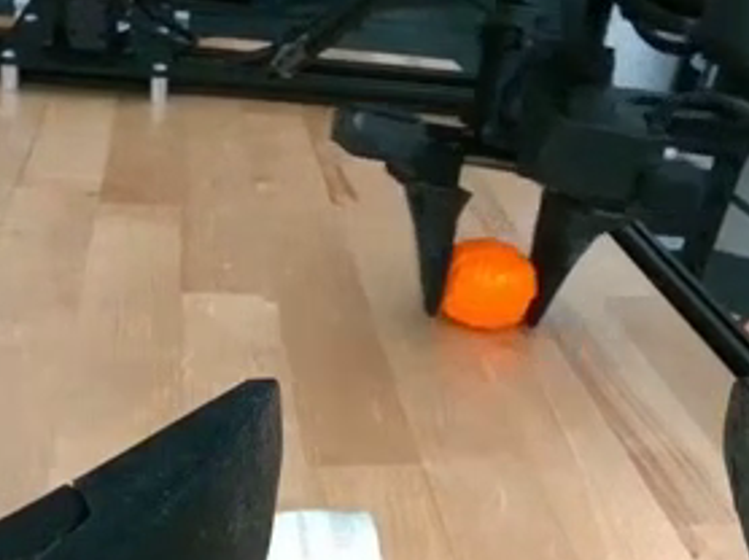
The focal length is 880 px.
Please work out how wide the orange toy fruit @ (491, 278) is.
about 4.6 centimetres
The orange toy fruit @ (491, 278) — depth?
about 44.0 centimetres
